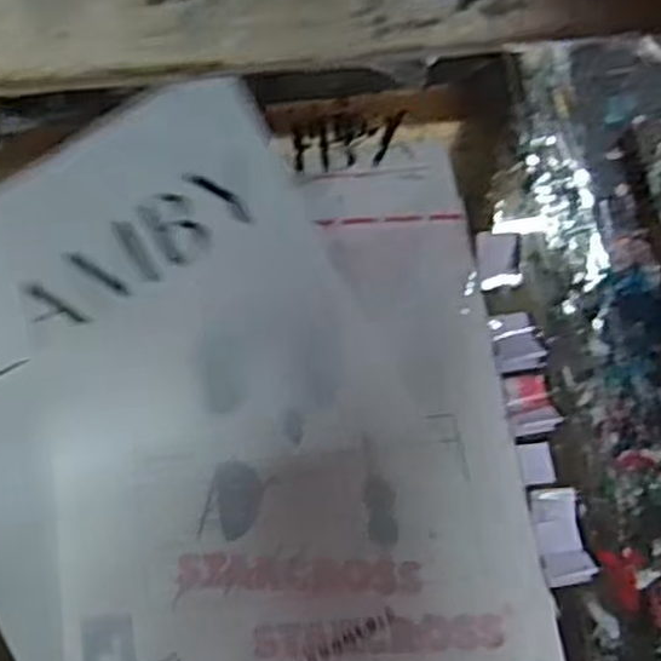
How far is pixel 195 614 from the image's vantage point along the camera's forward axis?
45.1 cm

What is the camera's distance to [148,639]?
0.439 m

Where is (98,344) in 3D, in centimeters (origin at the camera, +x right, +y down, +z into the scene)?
(-14.5, 0.9, 47.7)

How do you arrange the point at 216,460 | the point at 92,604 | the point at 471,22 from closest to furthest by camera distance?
the point at 471,22
the point at 92,604
the point at 216,460

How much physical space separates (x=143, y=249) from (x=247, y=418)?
0.407ft

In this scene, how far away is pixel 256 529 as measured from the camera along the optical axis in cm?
47.9

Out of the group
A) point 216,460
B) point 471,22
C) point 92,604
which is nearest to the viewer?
point 471,22

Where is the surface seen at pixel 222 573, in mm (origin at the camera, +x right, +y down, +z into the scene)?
(-66, 149, 465)

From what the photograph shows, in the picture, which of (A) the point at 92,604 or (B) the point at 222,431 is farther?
(B) the point at 222,431

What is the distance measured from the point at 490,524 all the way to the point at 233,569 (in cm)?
16.4

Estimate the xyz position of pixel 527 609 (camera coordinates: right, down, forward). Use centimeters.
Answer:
(11.6, 17.2, 49.1)

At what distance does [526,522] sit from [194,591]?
0.693ft

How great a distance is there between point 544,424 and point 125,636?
298mm

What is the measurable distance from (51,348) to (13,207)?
87 millimetres

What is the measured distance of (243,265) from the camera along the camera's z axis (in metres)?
0.512

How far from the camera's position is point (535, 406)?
0.551 meters

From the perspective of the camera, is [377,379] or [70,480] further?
[377,379]

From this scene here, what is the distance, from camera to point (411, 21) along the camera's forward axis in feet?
0.297

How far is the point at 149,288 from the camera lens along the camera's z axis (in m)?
0.494

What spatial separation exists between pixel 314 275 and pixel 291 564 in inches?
7.25

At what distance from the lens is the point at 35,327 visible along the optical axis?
1.510 ft

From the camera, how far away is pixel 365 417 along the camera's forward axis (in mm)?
522
